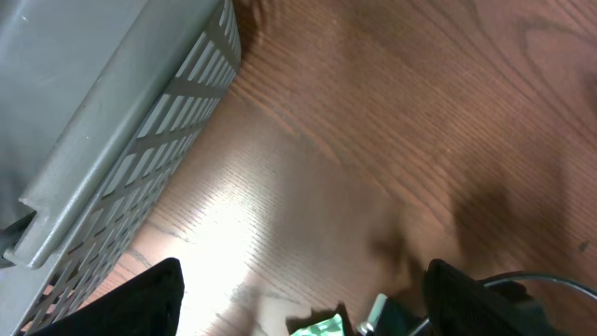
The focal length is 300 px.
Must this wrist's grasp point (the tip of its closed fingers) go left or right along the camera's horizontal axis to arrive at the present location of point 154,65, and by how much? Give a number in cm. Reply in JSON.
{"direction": "left", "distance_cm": 5.3}

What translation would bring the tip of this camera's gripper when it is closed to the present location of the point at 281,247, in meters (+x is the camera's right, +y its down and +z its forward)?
(-0.024, 0.069, 0.297)

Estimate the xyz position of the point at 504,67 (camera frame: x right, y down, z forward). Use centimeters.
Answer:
(24.6, -12.2, 36.3)

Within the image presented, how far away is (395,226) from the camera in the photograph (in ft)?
1.280

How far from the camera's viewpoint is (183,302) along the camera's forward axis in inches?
15.80

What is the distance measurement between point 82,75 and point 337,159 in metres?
0.311

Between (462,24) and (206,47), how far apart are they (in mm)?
324

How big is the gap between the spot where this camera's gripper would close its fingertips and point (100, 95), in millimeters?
94

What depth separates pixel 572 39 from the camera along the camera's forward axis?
0.360 metres

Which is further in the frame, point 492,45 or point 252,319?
point 252,319

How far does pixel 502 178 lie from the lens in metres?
0.384

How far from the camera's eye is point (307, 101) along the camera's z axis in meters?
0.365

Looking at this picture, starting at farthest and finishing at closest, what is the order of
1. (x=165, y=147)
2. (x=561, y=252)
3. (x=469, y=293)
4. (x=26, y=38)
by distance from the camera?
(x=561, y=252), (x=26, y=38), (x=165, y=147), (x=469, y=293)

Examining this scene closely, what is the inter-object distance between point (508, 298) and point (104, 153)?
1.006 feet

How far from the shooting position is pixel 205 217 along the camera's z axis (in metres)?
0.384

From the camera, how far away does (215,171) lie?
0.375 metres

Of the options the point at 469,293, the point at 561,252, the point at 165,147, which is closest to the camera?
the point at 469,293

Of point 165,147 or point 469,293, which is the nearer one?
point 469,293

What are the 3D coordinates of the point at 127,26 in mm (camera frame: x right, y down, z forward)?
(-193, -158, 334)

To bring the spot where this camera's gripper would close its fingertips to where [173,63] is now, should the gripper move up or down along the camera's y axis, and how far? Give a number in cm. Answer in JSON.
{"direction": "up", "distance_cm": 7.4}

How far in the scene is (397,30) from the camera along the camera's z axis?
355mm

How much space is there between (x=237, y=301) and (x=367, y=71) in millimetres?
340

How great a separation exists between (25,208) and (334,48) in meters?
0.419

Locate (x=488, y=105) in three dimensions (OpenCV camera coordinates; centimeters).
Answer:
(23.1, -7.8, 36.9)

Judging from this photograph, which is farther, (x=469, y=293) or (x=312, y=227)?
(x=312, y=227)

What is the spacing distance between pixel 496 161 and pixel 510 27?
0.525 feet

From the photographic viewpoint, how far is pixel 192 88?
0.189m
